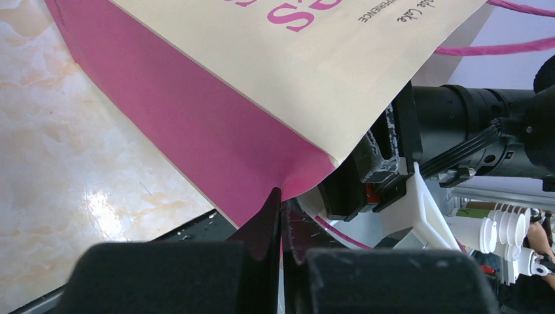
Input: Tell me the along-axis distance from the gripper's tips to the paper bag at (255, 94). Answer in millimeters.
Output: 10 mm
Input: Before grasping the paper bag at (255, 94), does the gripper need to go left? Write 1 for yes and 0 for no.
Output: 1
